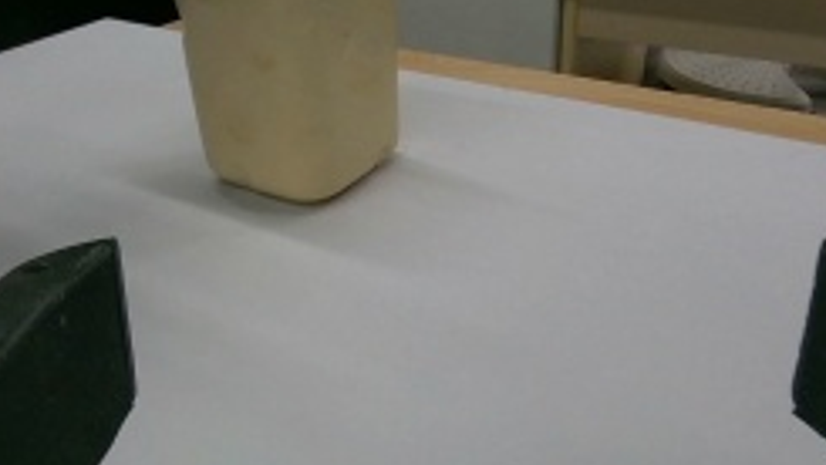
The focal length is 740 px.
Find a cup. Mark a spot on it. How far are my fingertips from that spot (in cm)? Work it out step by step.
Where the fingertips would meet: at (454, 264), depth: about 11.2 cm
Cup: at (291, 62), depth: about 30.9 cm
Ahead = object depth - fingertip depth = 30.9 - 11.2 = 19.7 cm
Right of the fingertips: about -5.3 cm
Down from the fingertips: about -7.4 cm
Straight-line distance = sqrt(ahead^2 + right^2 + down^2) = sqrt(19.7^2 + (-5.3)^2 + (-7.4)^2) = 21.7 cm
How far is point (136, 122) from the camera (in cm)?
45.6
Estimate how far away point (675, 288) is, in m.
0.283
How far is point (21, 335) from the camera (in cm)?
6.8
